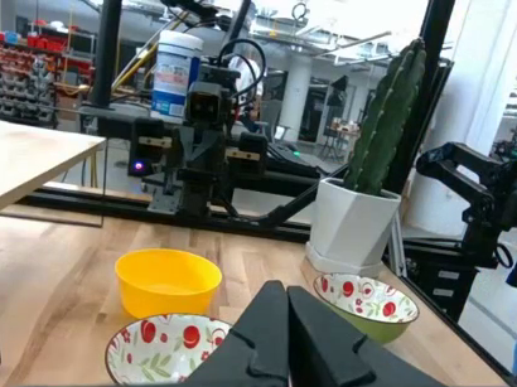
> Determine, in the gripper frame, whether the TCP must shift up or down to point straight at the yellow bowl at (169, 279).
Down.
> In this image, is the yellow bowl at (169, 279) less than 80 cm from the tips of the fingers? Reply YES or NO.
YES.
